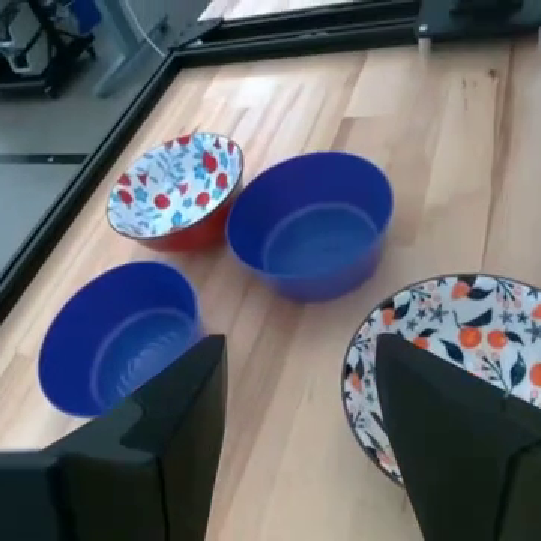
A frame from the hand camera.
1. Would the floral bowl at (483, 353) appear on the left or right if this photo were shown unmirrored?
right
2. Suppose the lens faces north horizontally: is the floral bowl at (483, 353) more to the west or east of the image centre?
east
